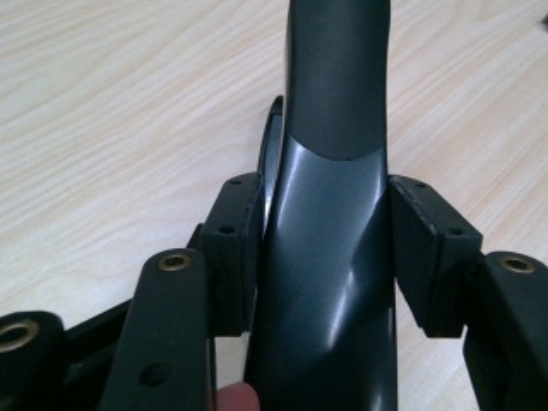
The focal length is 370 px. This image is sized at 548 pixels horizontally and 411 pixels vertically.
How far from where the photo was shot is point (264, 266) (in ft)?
0.313

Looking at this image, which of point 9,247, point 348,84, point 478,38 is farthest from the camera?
point 478,38

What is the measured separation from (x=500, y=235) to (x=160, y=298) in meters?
0.187

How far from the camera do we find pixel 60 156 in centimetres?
20.3

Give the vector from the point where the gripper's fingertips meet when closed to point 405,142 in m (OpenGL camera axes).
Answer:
(0.060, 0.039, -0.105)

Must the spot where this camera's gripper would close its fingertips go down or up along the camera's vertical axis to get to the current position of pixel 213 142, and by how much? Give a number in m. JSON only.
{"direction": "up", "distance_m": 0.037}

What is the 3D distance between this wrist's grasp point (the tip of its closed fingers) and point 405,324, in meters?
0.088

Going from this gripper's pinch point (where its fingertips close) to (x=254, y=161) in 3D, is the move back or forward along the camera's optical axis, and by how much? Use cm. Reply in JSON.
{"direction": "forward", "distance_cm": 9.5}

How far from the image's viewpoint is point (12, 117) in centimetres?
21.4

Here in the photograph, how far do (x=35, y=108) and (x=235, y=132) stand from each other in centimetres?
11.3

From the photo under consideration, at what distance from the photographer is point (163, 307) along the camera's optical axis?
63 mm

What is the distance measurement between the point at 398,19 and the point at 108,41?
0.665 ft

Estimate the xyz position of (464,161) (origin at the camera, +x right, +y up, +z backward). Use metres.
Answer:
(0.112, 0.026, -0.211)

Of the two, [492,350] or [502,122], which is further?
[502,122]

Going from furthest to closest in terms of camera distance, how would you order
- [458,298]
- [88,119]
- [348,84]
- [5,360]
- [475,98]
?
[475,98]
[88,119]
[348,84]
[458,298]
[5,360]

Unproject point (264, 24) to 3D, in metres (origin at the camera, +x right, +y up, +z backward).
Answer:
(-0.006, 0.126, -0.260)

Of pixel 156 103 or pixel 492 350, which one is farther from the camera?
pixel 156 103

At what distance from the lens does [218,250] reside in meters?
0.080

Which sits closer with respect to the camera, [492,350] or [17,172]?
[492,350]

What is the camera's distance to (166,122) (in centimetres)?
21.6

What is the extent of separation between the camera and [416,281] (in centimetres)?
8.4

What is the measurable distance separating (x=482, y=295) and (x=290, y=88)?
0.076 metres

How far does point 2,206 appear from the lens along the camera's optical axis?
7.42 inches

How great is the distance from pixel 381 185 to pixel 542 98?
217 millimetres

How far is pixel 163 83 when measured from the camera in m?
0.230

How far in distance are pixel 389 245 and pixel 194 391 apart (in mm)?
65

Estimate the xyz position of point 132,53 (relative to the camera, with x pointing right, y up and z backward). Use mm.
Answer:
(-89, 96, -241)
